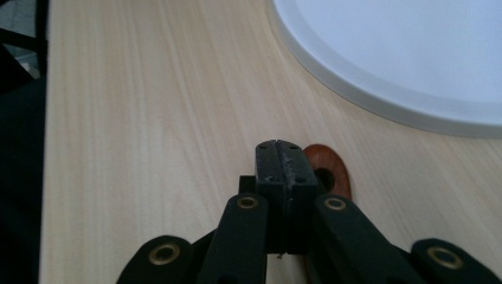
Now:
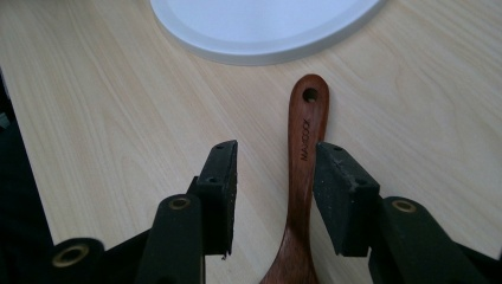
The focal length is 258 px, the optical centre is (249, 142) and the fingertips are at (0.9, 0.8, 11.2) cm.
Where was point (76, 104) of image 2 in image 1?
[130, 94]
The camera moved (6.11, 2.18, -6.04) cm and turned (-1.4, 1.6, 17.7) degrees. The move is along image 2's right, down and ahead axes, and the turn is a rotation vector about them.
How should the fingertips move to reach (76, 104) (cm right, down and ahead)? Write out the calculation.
Match in image 1: (130, 94)
Lens distortion: small
With the camera's turn undone = (130, 94) rotated by (1.4, -1.6, -17.7) degrees = (111, 127)
Disparity in x = 111 - 76 = 35 px
Pixels from centre = 111 - 249 = -138 px
Depth = (focal length * move right - pixels from centre * move ahead) / disparity = (258 * 6.11 - (-138) * (-6.04)) / 35 = (1576.38 - 833.52) / 35 = 742.86 / 35 = 21.2 cm
Right of the camera ~ -14.4 cm
Down from the camera ~ -3.2 cm
From the fingertips = (right, down, depth) - fingertips = (-14.4, -3.2, 21.2) - (0.9, 0.8, 11.2) = (-15.3, -4.0, 10.0) cm
If I closed now, would that point be between the fingertips? no
